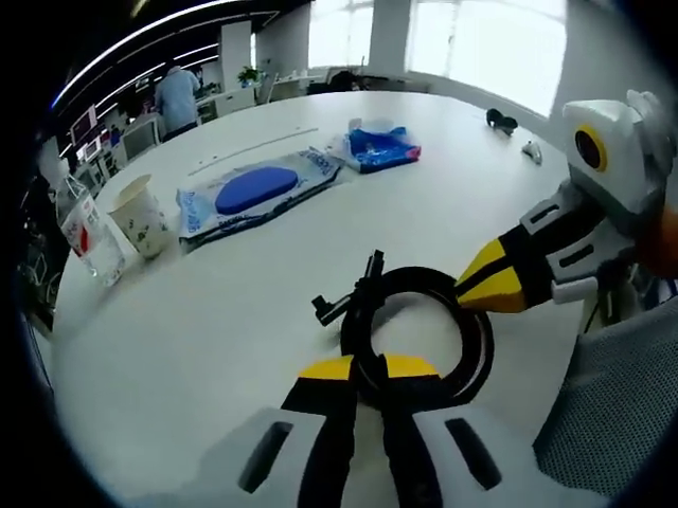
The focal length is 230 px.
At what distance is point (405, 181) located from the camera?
28.9 cm

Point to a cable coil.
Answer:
(425, 328)

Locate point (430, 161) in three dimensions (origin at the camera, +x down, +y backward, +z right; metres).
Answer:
(-0.171, -0.346, 0.120)

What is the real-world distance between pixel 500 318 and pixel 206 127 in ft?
3.112

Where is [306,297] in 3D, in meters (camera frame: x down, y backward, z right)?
(0.028, -0.167, -0.041)

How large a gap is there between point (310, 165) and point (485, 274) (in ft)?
0.823

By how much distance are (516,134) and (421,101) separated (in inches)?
19.76

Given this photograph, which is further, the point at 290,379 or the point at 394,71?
the point at 394,71

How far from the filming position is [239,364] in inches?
5.01

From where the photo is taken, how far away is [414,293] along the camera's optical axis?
17.5 cm

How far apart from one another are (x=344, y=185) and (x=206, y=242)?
0.590ft

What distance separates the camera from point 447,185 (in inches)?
11.53

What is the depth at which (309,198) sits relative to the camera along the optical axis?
0.250 m

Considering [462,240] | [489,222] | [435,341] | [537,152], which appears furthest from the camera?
[537,152]

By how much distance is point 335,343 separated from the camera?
0.475ft

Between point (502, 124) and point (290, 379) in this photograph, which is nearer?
point (290, 379)

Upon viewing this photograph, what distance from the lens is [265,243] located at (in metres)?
0.201

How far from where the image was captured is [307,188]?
0.247 metres
